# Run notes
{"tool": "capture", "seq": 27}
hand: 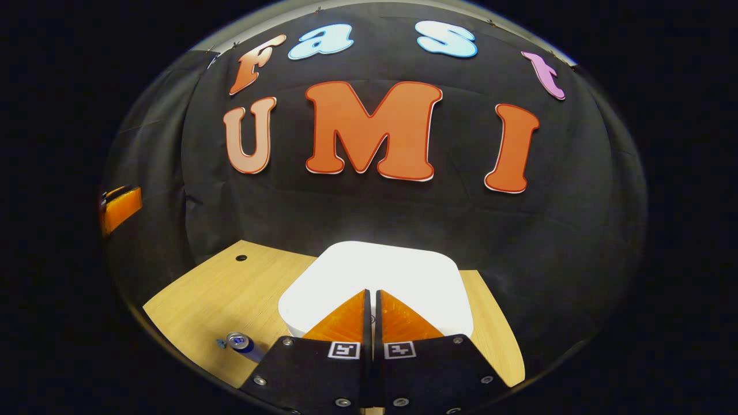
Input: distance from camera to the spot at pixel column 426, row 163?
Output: roughly 17.7 in
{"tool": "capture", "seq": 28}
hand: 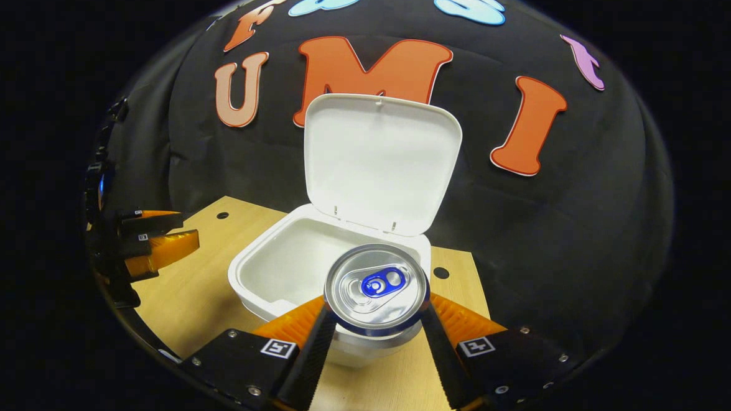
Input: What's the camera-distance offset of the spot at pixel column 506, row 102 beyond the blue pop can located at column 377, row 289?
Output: roughly 7.1 in
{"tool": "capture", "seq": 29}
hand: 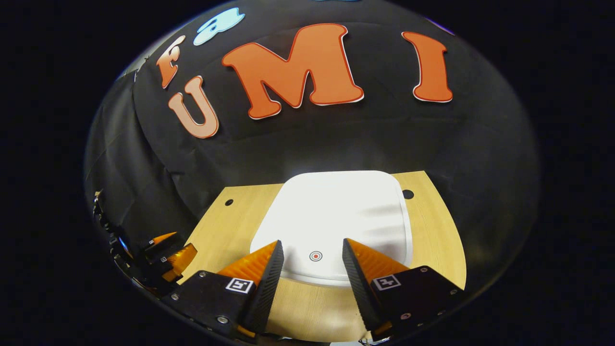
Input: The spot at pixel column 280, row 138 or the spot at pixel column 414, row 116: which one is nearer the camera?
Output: the spot at pixel column 414, row 116
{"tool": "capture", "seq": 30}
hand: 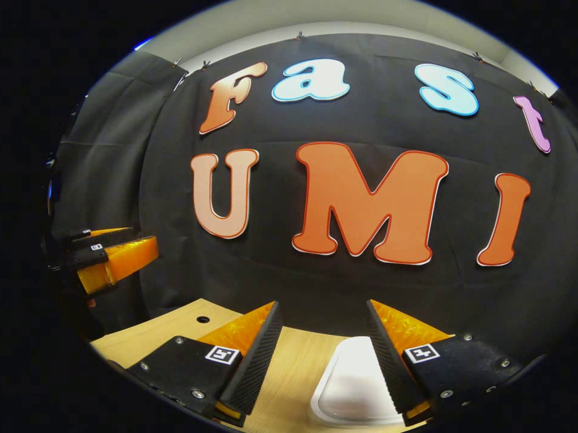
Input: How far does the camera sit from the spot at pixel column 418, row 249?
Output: roughly 14.4 in
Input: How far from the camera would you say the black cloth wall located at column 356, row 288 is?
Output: roughly 17.5 in
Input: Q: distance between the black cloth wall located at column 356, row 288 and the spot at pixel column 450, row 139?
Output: roughly 19.3 in
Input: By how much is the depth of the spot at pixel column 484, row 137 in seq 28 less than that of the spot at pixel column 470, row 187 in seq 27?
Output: 3.2 in
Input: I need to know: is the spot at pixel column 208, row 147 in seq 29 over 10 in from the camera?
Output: yes
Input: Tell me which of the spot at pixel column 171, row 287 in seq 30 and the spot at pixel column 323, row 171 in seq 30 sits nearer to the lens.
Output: the spot at pixel column 323, row 171 in seq 30
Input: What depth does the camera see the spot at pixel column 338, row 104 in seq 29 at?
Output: roughly 14.8 in
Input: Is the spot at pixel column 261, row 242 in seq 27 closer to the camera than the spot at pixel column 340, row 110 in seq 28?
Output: no
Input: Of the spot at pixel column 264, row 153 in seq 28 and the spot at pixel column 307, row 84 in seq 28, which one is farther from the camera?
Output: the spot at pixel column 264, row 153 in seq 28
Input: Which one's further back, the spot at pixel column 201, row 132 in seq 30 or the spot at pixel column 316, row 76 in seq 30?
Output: the spot at pixel column 201, row 132 in seq 30
